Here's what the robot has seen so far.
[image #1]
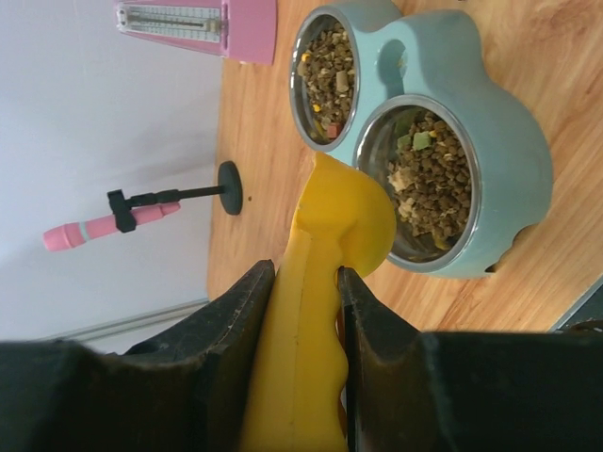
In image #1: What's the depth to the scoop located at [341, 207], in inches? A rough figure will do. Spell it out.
Seven inches

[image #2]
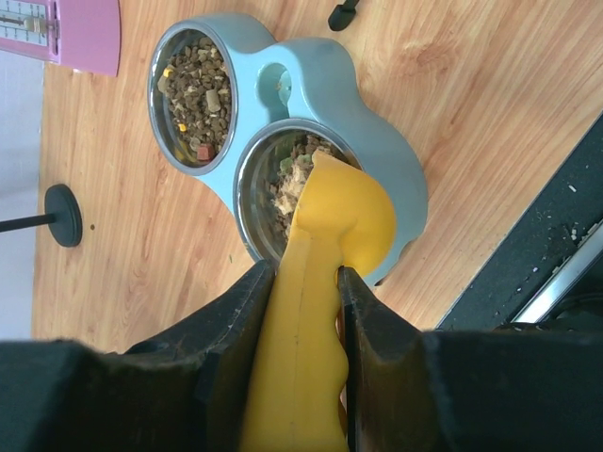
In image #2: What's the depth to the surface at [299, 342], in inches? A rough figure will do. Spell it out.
Four inches

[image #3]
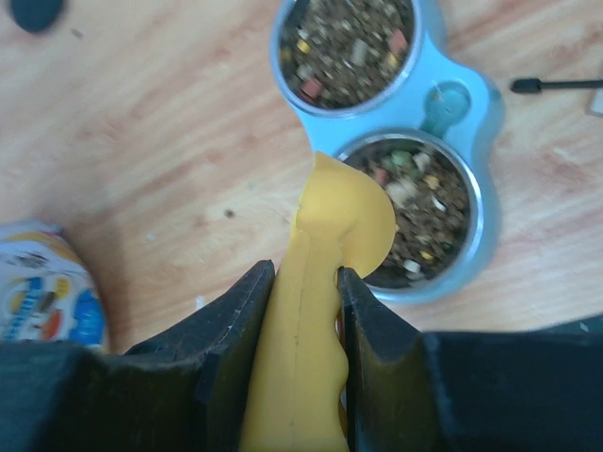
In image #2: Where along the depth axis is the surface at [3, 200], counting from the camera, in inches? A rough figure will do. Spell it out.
Thirty inches

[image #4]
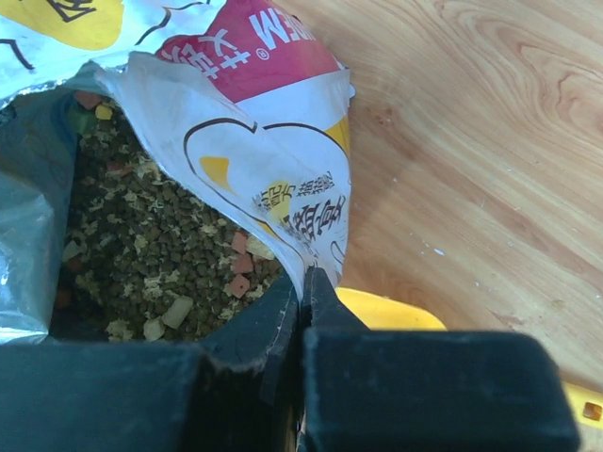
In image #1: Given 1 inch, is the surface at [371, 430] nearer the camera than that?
Nope

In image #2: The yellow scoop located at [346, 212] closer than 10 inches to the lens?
Yep

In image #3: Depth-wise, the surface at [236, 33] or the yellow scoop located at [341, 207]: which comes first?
The yellow scoop located at [341, 207]

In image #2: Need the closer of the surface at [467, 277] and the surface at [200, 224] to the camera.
The surface at [467, 277]

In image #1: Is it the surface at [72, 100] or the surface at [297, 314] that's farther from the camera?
The surface at [72, 100]

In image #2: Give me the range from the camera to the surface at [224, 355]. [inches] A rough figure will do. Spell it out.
Three inches

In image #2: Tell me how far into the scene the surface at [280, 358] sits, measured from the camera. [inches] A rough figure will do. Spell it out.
Four inches

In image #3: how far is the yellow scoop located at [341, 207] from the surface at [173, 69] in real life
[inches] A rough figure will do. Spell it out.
Fifteen inches

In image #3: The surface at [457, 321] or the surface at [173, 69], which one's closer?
The surface at [457, 321]

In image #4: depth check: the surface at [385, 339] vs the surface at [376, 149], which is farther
The surface at [376, 149]

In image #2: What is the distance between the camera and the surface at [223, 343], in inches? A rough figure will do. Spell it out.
Three inches

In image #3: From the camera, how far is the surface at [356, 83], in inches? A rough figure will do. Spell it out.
Thirteen inches

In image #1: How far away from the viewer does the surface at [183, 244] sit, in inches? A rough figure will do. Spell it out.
Forty-one inches

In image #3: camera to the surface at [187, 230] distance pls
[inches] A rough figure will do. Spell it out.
Eighteen inches

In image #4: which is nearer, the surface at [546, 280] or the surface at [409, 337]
The surface at [409, 337]

